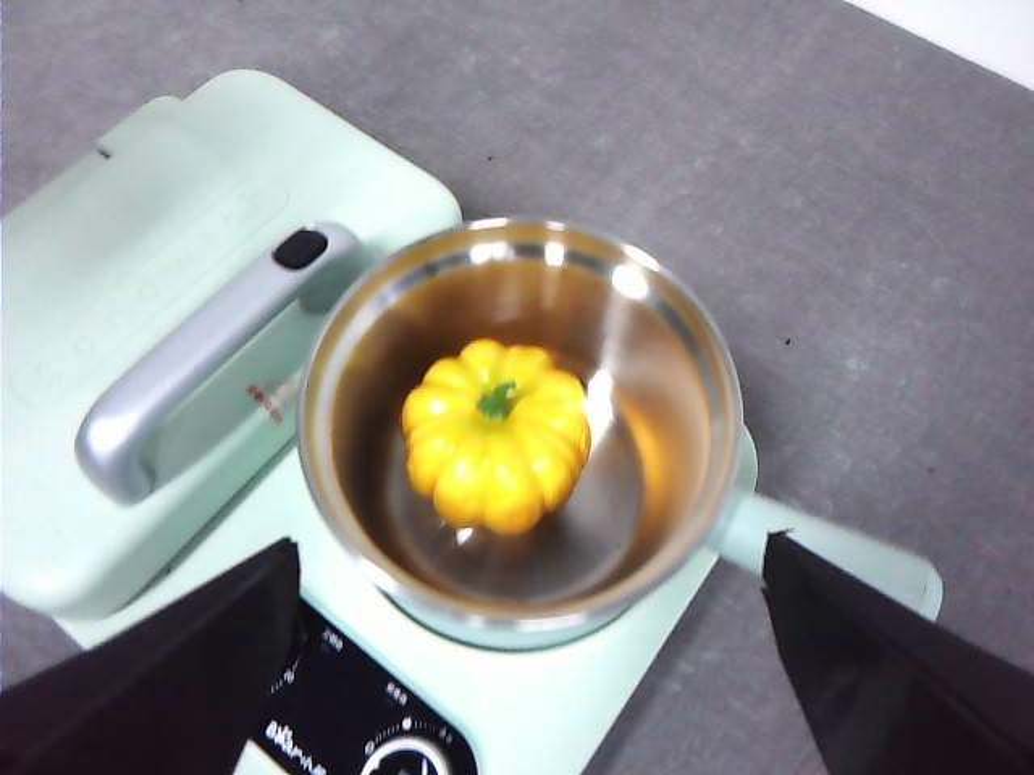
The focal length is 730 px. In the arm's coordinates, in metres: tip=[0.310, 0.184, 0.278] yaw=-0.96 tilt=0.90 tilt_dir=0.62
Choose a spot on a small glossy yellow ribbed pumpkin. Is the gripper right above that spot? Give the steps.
Small glossy yellow ribbed pumpkin: at (496, 433)
Spot straight below the gripper: (533, 708)
Gap right in the image ≈ -0.015 m
Gap up in the image ≈ 0.092 m
Image right, in the arm's axes = (cos(yaw), sin(yaw)) = (cos(-0.96), sin(-0.96)) = (0.574, -0.819)
Image up, in the arm's axes = (-sin(yaw), cos(yaw)) = (0.819, 0.574)
Move = gap right * image right + gap up * image up = -0.015 * (0.574, -0.819) + 0.092 * (0.819, 0.574) = (0.067, 0.065) m
Goal = tip + move = (0.310, 0.184) + (0.067, 0.065) = (0.377, 0.249) m
Length of the move = sqrt(0.067^2 + 0.065^2) = 0.093 m
Lined up (within 0.02 m)? 0.093 >= 0.02, so no
